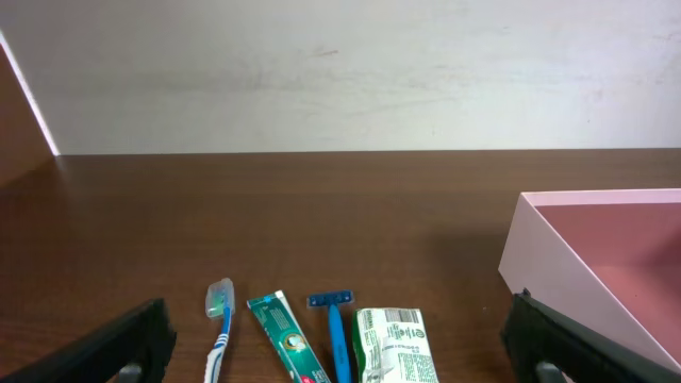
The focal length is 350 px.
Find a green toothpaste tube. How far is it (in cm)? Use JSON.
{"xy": [270, 307], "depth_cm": 30.3}
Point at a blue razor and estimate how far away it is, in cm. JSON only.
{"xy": [330, 299], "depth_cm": 30.9}
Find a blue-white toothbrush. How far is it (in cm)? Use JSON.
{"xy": [220, 290], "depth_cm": 31.5}
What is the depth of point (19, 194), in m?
0.512
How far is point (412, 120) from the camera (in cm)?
59.1
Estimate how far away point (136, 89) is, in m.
0.571
